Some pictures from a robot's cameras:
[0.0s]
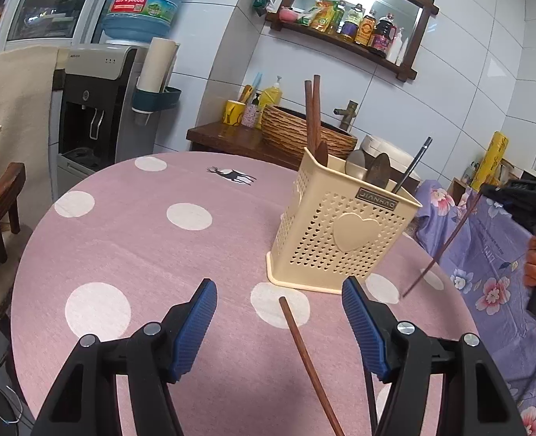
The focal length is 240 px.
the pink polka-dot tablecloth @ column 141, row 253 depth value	0.25 m.
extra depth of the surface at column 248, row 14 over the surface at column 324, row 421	0.56 m.
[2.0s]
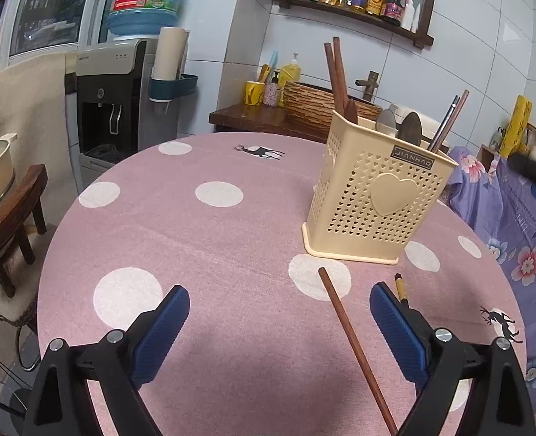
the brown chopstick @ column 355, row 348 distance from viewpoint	0.18 m.
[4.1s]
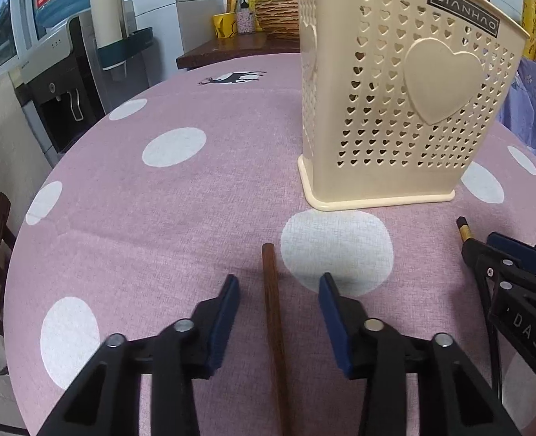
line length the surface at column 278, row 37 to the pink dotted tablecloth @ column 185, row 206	0.65 m.
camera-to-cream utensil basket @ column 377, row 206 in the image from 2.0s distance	0.23 m.
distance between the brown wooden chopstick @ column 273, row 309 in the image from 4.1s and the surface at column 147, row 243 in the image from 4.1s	0.10 m.
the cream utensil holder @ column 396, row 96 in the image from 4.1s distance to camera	0.09 m.
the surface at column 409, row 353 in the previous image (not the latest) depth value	0.06 m.
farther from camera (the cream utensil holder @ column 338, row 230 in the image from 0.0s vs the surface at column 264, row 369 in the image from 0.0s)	The cream utensil holder @ column 338, row 230 in the image from 0.0s.
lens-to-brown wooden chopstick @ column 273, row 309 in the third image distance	0.12 m.
